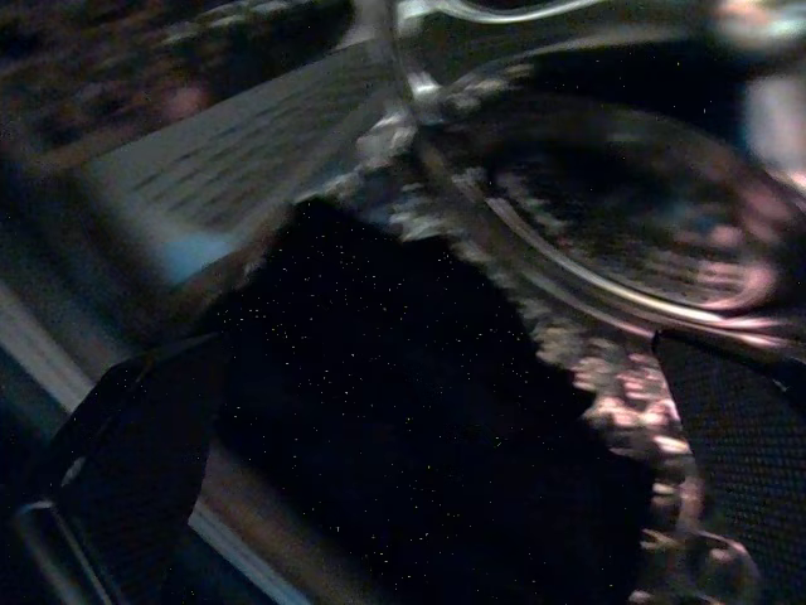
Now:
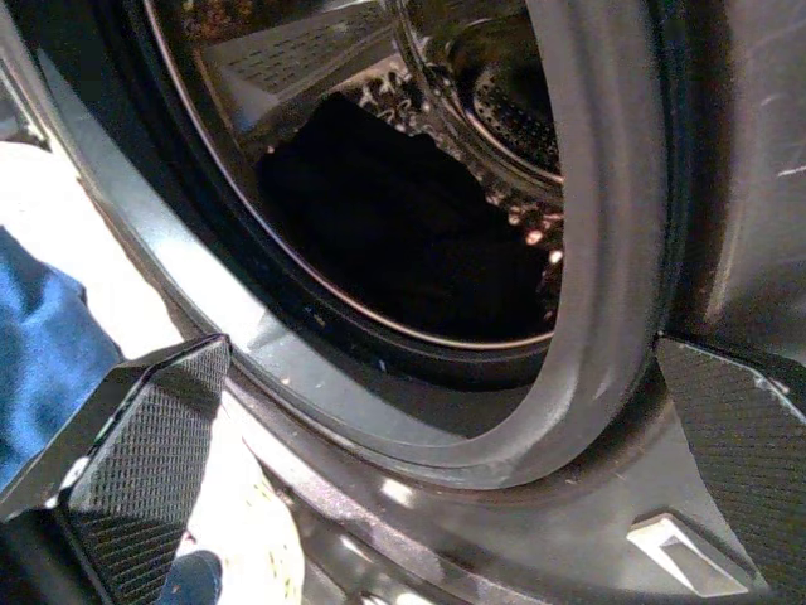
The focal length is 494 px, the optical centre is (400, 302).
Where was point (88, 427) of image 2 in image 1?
on the gripper
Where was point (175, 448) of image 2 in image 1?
on the gripper
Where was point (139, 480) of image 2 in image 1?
on the gripper
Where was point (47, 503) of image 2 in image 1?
on the gripper
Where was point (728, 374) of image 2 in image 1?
on the gripper
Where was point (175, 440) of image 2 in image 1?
on the gripper
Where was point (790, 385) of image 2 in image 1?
on the gripper
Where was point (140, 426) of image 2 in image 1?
on the gripper
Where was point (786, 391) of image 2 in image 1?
on the gripper
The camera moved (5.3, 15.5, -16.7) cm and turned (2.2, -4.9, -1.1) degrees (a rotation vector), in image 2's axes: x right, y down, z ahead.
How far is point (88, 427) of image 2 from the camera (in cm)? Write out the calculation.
Same point in image 1: it moves with the camera, so can't triangulate
Estimated depth ≈ 6.7 cm
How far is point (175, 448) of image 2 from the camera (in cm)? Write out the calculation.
Same point in image 1: it moves with the camera, so can't triangulate
Estimated depth ≈ 8.2 cm
